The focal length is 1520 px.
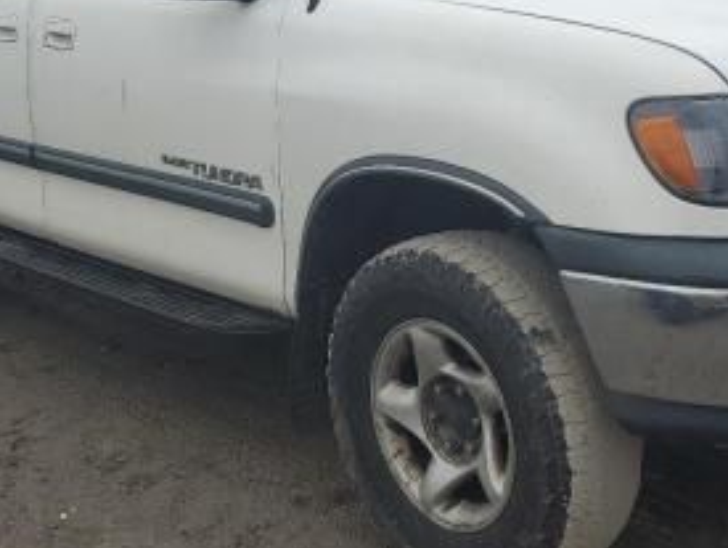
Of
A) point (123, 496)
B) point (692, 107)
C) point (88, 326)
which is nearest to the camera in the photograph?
point (692, 107)

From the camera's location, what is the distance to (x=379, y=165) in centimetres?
344

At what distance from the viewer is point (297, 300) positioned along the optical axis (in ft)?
12.6

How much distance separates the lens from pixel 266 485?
172 inches

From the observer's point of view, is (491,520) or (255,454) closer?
(491,520)

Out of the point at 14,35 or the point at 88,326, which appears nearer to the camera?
the point at 14,35

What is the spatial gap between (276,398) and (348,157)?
5.73 feet

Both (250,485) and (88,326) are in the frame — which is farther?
(88,326)

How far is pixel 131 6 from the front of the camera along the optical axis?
4.27 metres

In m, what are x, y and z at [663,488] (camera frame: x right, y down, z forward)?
(0.82, 0.58, 4.13)

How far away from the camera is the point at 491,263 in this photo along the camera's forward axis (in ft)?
10.7

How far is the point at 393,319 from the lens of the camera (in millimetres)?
3489

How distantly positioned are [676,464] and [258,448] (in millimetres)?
1265

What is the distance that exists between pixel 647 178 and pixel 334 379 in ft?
3.57

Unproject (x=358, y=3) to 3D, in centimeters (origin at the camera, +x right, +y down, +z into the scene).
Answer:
(-1, -64, 359)

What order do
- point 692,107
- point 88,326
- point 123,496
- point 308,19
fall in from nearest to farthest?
point 692,107, point 308,19, point 123,496, point 88,326

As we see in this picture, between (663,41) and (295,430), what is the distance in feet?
7.14

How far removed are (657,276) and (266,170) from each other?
1259 mm

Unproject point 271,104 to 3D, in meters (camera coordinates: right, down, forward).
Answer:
(-0.23, -0.42, 3.76)

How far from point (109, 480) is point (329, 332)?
961mm

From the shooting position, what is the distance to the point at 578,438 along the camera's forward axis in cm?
312

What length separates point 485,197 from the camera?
3189mm

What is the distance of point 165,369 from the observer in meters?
5.51
